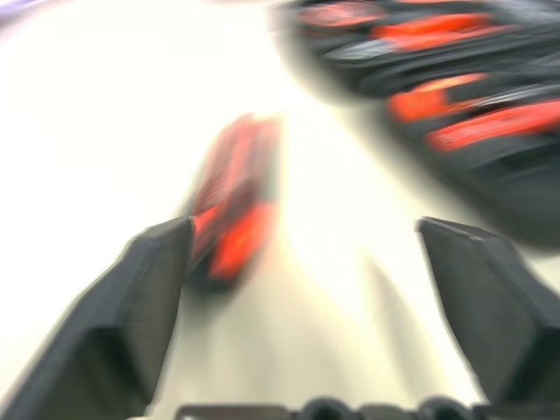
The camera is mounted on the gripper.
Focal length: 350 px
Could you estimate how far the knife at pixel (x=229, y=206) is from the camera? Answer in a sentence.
The range from the camera to the knife at pixel (x=229, y=206) is 14.9cm.
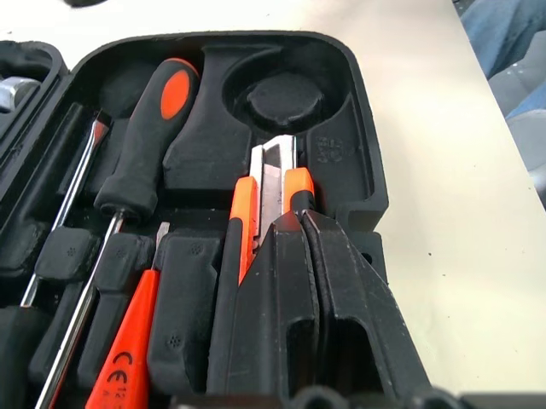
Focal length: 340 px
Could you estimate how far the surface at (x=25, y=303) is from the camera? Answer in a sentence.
The range from the camera to the surface at (x=25, y=303) is 11.2cm.
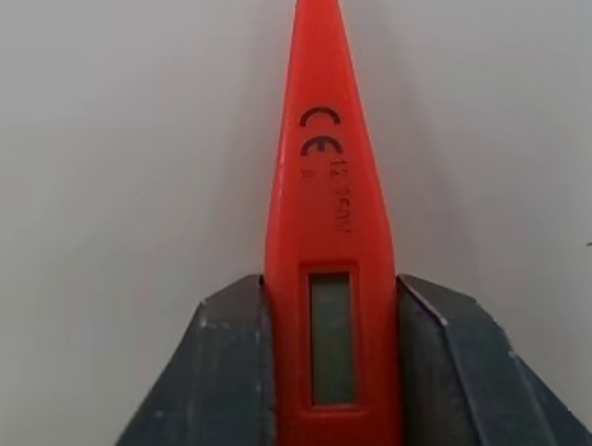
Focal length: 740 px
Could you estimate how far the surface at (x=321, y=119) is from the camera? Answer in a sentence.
The range from the camera to the surface at (x=321, y=119) is 9.8cm.
